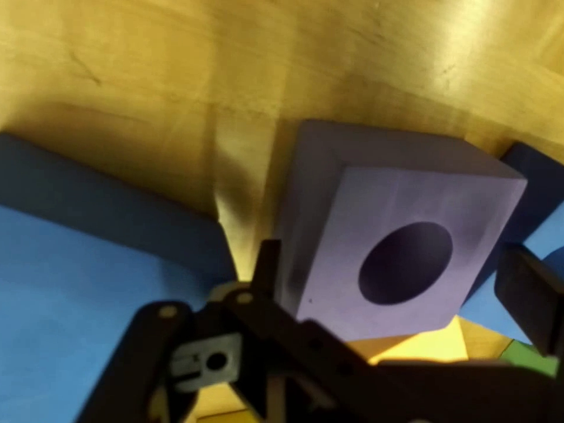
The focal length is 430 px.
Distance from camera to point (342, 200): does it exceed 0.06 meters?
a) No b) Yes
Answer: b
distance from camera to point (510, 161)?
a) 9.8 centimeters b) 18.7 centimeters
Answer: b
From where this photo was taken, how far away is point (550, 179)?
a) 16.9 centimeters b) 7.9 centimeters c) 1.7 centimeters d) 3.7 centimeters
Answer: a
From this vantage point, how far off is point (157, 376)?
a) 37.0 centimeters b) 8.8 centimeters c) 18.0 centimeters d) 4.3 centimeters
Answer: b
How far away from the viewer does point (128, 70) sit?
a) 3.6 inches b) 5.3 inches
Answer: b
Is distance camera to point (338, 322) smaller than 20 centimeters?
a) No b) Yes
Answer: b
